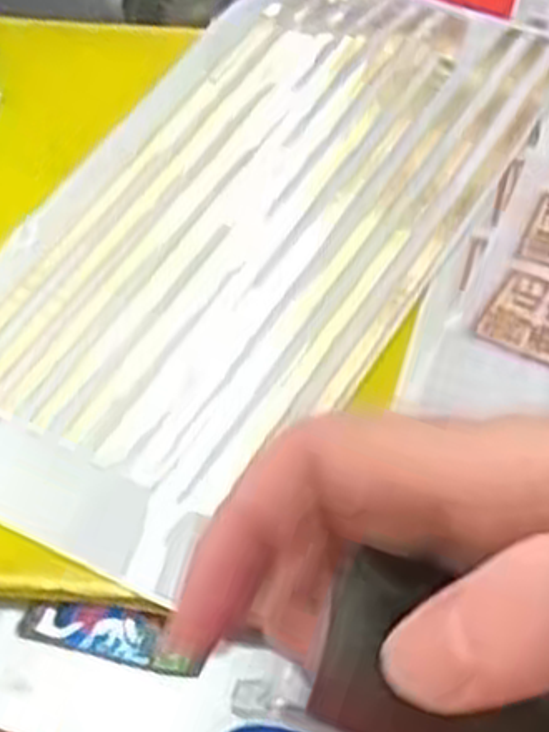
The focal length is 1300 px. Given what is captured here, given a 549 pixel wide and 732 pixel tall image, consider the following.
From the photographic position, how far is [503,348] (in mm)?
393

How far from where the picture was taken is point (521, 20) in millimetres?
495

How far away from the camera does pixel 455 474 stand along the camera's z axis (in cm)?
22.0

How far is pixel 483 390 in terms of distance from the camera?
38.7 centimetres

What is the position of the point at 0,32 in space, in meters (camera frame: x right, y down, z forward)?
(-0.103, -0.125, 0.505)

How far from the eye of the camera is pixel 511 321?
40.0cm

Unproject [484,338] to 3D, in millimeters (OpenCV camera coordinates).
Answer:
(64, -8, 394)

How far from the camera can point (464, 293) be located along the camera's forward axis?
1.330 feet

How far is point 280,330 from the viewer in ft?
1.42

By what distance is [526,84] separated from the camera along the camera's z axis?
472mm

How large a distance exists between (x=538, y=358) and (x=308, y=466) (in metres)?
0.18

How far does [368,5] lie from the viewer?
50.3 cm

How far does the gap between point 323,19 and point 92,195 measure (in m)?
0.12

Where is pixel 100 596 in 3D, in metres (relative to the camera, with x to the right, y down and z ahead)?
(-0.048, 0.063, 0.355)
